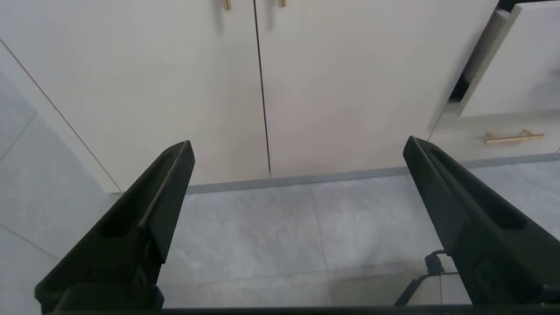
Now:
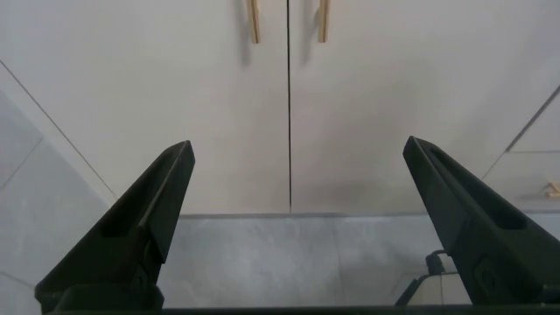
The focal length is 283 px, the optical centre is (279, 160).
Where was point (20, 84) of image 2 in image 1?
[19, 58]
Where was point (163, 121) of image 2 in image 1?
[150, 88]
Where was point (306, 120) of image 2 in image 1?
[276, 81]
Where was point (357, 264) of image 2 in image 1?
[334, 222]
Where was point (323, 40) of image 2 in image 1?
[283, 5]
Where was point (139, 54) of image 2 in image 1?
[128, 25]
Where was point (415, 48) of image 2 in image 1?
[358, 11]
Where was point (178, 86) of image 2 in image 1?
[162, 53]
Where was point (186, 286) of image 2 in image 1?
[179, 253]
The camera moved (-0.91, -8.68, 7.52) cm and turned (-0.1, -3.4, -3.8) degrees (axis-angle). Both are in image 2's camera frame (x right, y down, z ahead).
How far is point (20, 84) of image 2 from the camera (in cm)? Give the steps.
In image 1: (19, 58)
Lens distortion: too large to triangulate
Depth by eye: about 41.4 cm
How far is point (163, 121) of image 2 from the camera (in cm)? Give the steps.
In image 1: (150, 88)
Lens distortion: small
Without the rotation = (150, 88) rotated by (0.1, 3.4, 3.8) degrees = (175, 82)
Parallax in y = 82 - 121 = -39 px
Pixels from centre = 82 - 160 = -78 px
Depth = (focal length * move down - pixels from centre * move ahead) / parallax = (283 * (-8.68) - (-78) * 7.52) / (-39) = (-2456.44 - (-586.56)) / (-39) = -1869.88 / (-39) = 47.9 cm
